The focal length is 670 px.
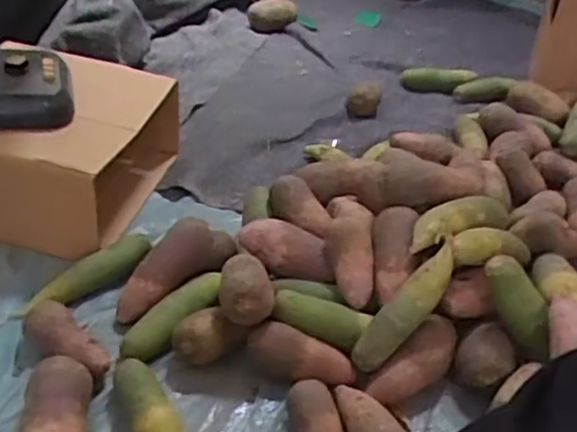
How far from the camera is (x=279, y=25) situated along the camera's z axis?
6.588 feet

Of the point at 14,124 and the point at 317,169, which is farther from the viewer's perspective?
the point at 317,169

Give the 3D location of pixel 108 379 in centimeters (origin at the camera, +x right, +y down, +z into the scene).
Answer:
(-23.5, 21.4, 86.3)

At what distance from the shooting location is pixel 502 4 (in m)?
2.206

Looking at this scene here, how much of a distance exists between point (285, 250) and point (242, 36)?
1.140 meters

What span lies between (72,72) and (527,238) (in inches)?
34.36

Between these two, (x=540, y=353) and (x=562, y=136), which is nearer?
(x=540, y=353)

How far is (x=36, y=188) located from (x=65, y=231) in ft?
0.321

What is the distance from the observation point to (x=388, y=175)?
1035 millimetres

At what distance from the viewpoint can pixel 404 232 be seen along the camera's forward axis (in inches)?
40.23

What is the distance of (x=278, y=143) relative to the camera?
1414mm

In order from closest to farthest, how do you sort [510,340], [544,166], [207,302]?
[510,340], [207,302], [544,166]

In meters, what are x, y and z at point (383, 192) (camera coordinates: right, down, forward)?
(0.150, -0.038, 1.054)

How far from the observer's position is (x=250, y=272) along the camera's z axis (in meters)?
0.871

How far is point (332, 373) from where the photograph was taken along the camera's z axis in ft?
2.907

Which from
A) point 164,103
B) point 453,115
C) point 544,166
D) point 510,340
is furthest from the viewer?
point 453,115

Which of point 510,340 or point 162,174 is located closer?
point 510,340

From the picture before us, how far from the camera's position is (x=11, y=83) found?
3.438 feet

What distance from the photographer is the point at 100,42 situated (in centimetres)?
147.8

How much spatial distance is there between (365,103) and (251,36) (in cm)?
57.7

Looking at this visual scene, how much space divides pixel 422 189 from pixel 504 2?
1427 millimetres

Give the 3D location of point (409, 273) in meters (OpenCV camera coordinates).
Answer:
(0.168, 0.080, 0.936)

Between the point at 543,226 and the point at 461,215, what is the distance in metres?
0.181
